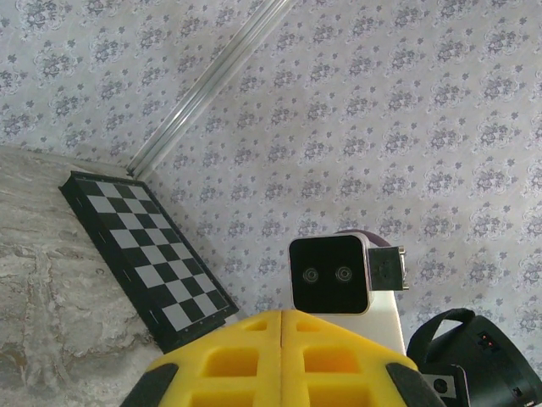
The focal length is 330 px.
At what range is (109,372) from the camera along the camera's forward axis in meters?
0.408

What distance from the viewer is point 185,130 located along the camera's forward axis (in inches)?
33.54

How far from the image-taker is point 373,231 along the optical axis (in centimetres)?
69.6

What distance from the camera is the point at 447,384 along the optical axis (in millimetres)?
155

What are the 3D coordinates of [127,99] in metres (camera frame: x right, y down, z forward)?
(-0.316, -0.223, 0.707)

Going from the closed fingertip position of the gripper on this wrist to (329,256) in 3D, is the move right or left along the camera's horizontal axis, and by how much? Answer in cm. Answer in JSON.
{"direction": "right", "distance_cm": 2.8}

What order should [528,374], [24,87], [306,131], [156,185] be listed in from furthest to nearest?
[156,185] > [306,131] > [24,87] > [528,374]

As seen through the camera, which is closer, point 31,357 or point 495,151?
point 31,357

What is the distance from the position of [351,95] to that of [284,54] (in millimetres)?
190

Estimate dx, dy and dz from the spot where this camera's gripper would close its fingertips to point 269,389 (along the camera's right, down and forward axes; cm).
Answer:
(-0.2, -0.4, -3.7)

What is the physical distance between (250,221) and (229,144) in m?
0.195

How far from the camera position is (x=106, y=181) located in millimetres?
639

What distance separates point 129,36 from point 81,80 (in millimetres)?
119

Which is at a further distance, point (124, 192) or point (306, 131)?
point (306, 131)

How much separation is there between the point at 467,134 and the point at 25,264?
2.515 ft

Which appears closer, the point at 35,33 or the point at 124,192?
the point at 35,33

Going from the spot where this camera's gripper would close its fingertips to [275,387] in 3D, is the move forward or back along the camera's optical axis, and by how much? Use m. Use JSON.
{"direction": "back", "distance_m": 0.036}

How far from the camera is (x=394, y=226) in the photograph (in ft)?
2.240

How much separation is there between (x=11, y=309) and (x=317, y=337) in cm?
44.7

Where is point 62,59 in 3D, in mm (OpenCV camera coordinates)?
(-358, -242, 552)

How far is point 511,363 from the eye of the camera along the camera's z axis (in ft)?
0.638

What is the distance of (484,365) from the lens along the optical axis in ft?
0.649

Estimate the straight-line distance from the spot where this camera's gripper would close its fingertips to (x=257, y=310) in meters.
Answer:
0.711

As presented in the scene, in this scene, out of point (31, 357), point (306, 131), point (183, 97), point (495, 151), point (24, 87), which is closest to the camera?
point (31, 357)

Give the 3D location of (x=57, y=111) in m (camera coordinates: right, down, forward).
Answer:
(-0.406, -0.172, 0.613)

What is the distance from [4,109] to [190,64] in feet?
1.210

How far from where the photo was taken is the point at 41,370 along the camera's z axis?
35.5 cm
